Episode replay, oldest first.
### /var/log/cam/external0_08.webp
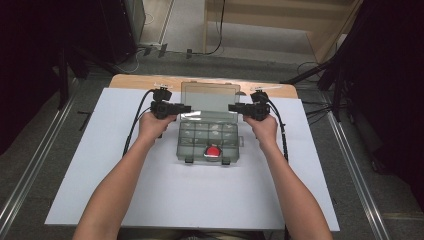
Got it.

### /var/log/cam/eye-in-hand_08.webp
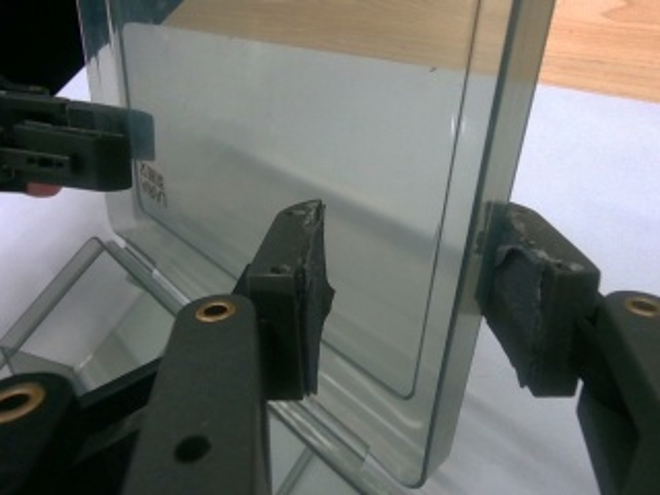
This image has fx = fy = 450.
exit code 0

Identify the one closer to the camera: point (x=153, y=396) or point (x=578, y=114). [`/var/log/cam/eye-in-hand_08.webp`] Point (x=153, y=396).
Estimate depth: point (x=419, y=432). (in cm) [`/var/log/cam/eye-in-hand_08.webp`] About 10.7 cm.
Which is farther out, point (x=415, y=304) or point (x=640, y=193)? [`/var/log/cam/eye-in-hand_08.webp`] Point (x=640, y=193).
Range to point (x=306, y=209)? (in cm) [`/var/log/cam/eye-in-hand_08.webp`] About 10.2 cm.
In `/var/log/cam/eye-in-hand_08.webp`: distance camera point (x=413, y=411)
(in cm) About 11.0 cm.
